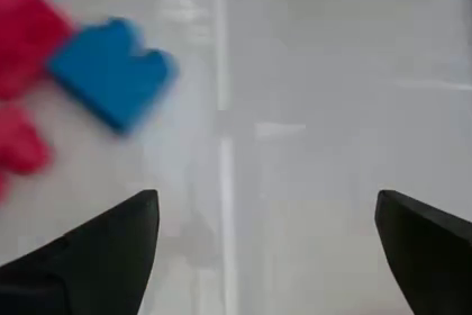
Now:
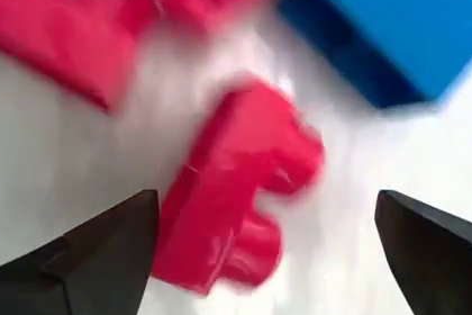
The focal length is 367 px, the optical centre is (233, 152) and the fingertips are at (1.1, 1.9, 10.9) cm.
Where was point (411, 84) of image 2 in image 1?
[112, 117]
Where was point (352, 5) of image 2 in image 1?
[76, 80]
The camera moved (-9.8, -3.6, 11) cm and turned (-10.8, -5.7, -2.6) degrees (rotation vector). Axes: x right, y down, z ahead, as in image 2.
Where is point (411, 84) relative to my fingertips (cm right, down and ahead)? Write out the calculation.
Same point in image 1: (112, 117)
Lens distortion: small
Corrected for the turn = (112, 117) rotated by (10.8, 5.7, 2.6) degrees = (151, 42)
Parallax in x = 151 - 411 = -260 px
Pixels from centre = 151 - 233 = -82 px
Depth = (focal length * move right - pixels from centre * move ahead) / parallax = (367 * (-9.8) - (-82) * 11) / (-260) = (-3596.6 - (-902)) / (-260) = -2694.6 / (-260) = 10.4 cm
Right of the camera = (x - centre x) * depth / focal length = (411 - 233) * 10.4 / 367 = 5.0 cm
Down from the camera = (y - centre y) * depth / focal length = (84 - 152) * 10.4 / 367 = -1.9 cm
Offset = (right, down, depth) - fingertips = (5.0, -1.9, 10.4) - (1.1, 1.9, 10.9) = (3.9, -3.8, -0.5) cm
Would closing now pinch that exact spot? no
